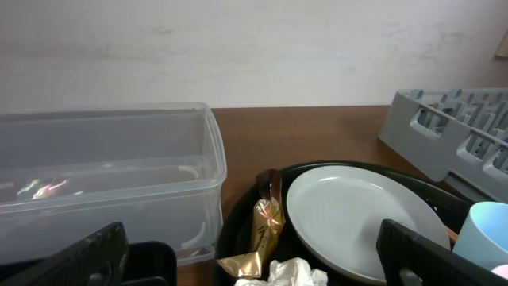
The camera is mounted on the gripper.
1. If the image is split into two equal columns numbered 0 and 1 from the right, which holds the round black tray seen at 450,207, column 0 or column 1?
Column 0.
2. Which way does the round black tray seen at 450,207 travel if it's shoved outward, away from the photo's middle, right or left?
Right.
